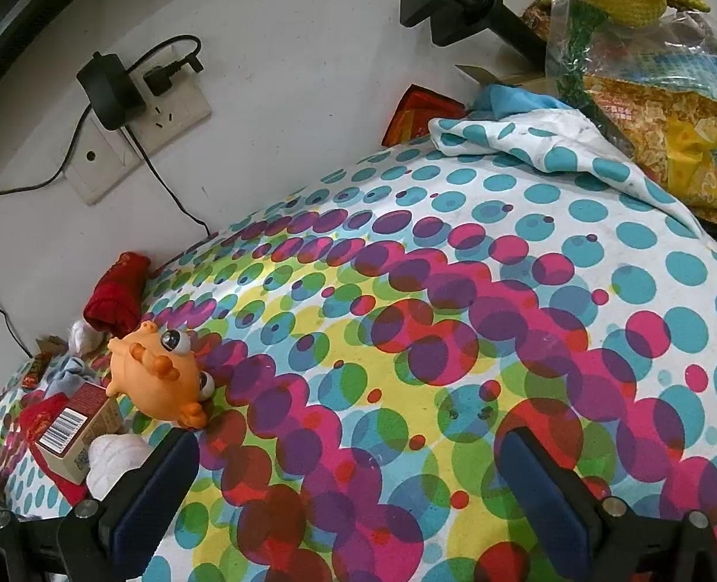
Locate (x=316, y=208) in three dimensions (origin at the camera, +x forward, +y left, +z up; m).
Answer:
(0.308, 0.036, 0.073)

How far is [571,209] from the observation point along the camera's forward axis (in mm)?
183

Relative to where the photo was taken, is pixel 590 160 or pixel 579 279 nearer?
pixel 579 279

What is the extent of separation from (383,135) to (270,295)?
212 mm

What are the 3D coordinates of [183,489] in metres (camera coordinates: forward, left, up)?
(0.085, 0.052, -0.058)

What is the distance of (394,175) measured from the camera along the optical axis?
0.294 m

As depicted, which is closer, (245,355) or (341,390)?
(341,390)

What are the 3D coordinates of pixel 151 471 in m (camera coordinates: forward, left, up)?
(0.074, 0.055, -0.046)

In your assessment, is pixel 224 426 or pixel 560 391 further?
pixel 224 426

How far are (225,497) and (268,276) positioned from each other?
0.161 m

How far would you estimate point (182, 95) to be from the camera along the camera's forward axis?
0.271 m

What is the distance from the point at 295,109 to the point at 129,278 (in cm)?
23.5

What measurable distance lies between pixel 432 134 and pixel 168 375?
0.884ft

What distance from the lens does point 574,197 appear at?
7.47 inches

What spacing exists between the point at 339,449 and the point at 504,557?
3.10 inches

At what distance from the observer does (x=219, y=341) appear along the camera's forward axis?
0.226 m

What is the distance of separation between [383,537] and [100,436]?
165 millimetres

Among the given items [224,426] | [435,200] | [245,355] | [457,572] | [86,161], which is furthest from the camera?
[86,161]

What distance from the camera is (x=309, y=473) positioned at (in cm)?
13.3

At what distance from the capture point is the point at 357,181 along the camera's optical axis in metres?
0.316

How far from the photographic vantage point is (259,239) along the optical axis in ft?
1.016

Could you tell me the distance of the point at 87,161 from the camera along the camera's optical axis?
0.902 ft

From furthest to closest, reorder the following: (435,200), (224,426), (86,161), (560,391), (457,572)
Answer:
(86,161), (435,200), (224,426), (560,391), (457,572)
